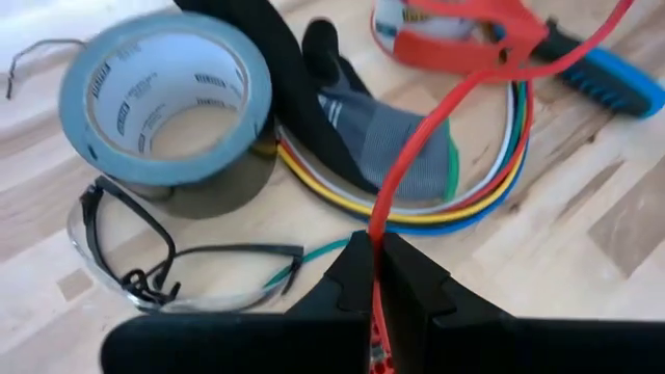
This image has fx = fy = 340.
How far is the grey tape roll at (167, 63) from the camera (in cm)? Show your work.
Actual size ~ 10.5 cm
Opposite edges: (129, 188), (228, 25)
Size in the image = sqrt((228 - 129)**2 + (188 - 25)**2) = 191 px
Distance = focal length * actual size / size in the image = 340 * 10.5 / 191 = 18.7 cm
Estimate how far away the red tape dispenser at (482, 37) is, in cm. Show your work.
Actual size ~ 12.8 cm
Opposite edges: (375, 37), (544, 37)
Size in the image = 544 - 375 = 169 px
Distance = focal length * actual size / size in the image = 340 * 12.8 / 169 = 25.8 cm
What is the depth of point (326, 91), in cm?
25.1
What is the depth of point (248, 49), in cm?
18.9
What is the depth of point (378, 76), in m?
0.284
